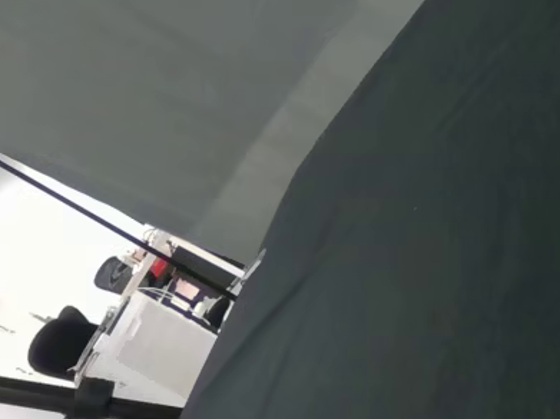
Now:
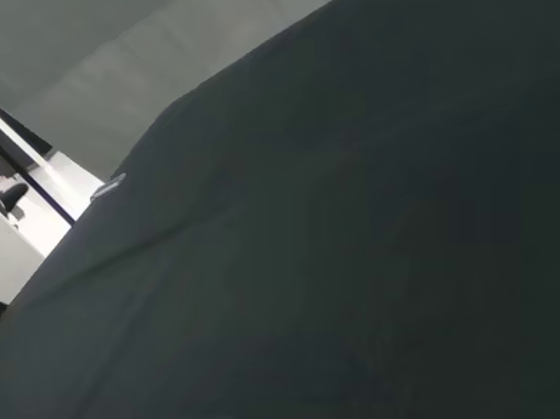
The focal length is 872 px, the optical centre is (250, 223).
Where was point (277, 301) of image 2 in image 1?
[389, 312]
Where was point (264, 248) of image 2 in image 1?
[375, 264]
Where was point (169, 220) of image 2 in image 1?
[300, 273]
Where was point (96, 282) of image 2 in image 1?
[247, 356]
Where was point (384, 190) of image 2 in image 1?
[474, 159]
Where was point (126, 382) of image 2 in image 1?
out of view
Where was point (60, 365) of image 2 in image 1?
out of view
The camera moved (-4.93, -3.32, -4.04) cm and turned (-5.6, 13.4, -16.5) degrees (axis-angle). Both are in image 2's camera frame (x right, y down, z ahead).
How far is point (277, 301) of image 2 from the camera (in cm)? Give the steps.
Match in image 1: (389, 312)
Lens distortion: small
With the camera's turn undone = (389, 312) rotated by (5.6, -13.4, 16.5) degrees = (168, 233)
Shift in x = 168 - 277 = -109 px
Pixels from centre = 168 - 250 = -82 px
Depth = (focal length · move right - pixels from centre · move ahead) / shift = (872 · (-4.93) - (-82) · (-4.04)) / (-109) = (-4298.96 - 331.28) / (-109) = -4630.24 / (-109) = 42.5 cm
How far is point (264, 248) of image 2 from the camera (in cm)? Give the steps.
Match in image 1: (375, 264)
Lens distortion: small
With the camera's turn undone = (375, 264) rotated by (5.6, -13.4, 16.5) degrees = (168, 184)
Shift in x = 168 - 264 = -96 px
Pixels from centre = 168 - 250 = -82 px
Depth = (focal length · move right - pixels from centre · move ahead) / shift = (872 · (-4.93) - (-82) · (-4.04)) / (-96) = (-4298.96 - 331.28) / (-96) = -4630.24 / (-96) = 48.2 cm
